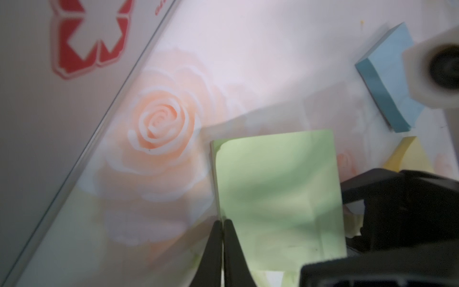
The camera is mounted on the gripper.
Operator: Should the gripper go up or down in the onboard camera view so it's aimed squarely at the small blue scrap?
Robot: up
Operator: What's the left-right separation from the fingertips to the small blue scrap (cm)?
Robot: right: 14.2 centimeters
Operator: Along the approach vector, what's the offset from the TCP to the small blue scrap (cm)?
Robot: 9.5 centimeters
